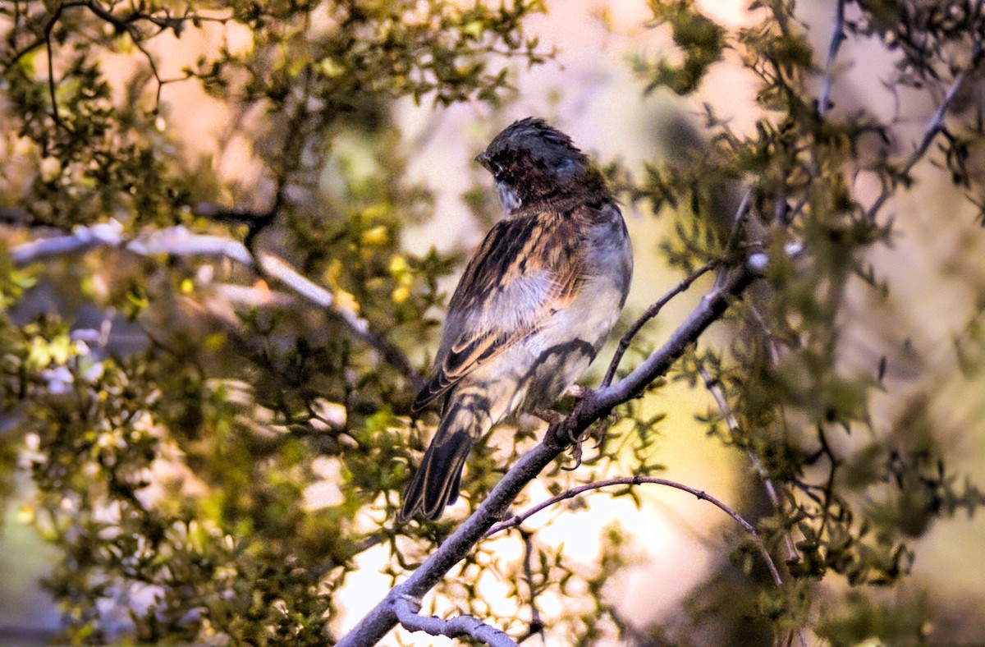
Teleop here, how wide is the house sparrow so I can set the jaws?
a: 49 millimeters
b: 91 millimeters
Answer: a
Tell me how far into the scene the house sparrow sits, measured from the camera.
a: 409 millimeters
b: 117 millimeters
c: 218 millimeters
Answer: a
